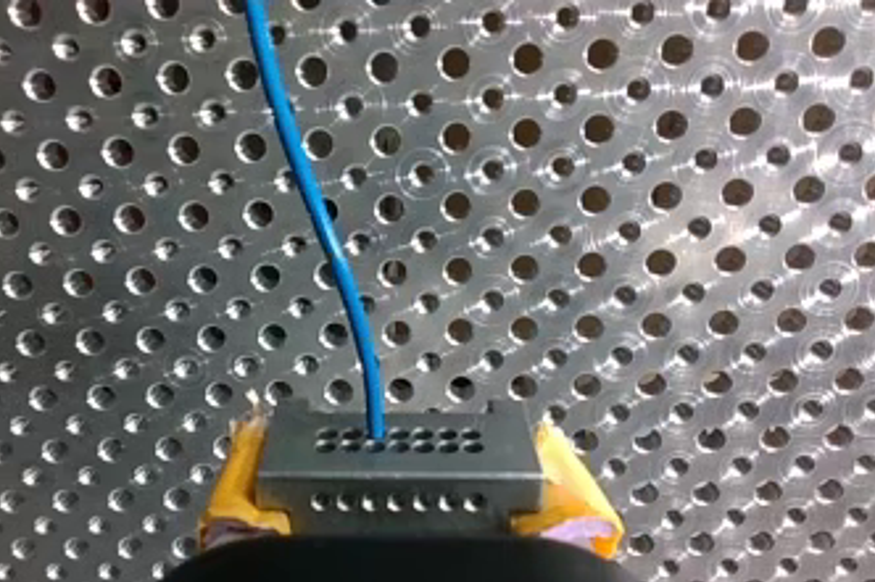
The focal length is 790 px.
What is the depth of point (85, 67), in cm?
23.0
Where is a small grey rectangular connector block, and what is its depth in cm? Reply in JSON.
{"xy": [444, 480], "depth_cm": 11.4}
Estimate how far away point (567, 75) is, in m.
0.22
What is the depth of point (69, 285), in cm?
25.5
